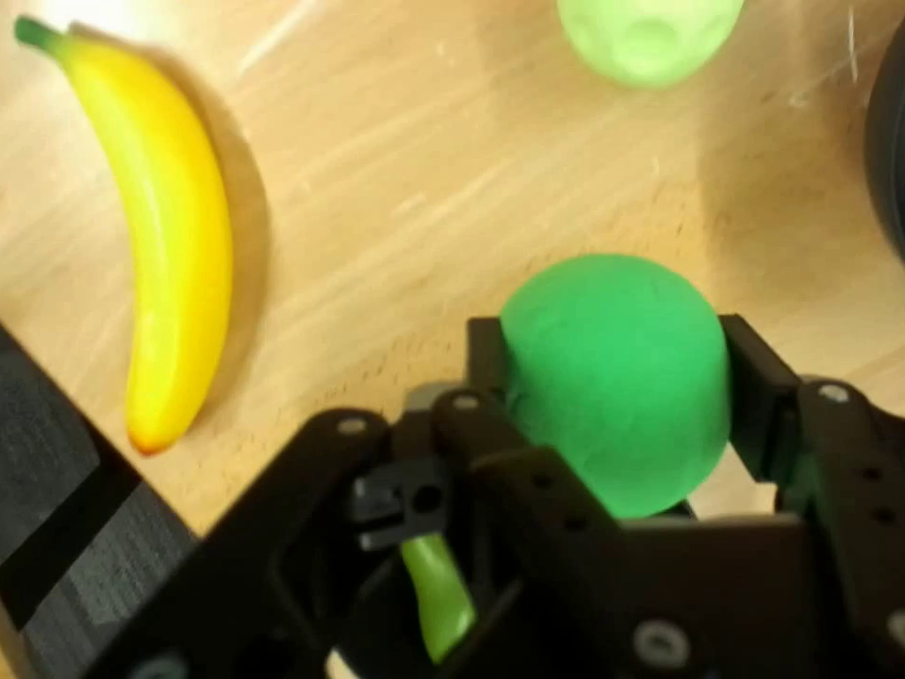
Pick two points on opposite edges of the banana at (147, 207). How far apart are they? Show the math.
True span ~ 15.3 cm
Opposite edges: (100, 39), (202, 402)
Apparent span = sqrt((202 - 100)**2 + (402 - 39)**2) = 377 px
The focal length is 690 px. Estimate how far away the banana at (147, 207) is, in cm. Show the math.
Distance = focal length * true span / apparent span = 690 * 15.3 / 377 = 28.0 cm
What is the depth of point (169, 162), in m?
0.269
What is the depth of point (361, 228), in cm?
30.7
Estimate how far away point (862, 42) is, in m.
0.269
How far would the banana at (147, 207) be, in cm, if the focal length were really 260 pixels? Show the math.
Distance = focal length * true span / apparent span = 260 * 15.3 / 377 = 10.6 cm
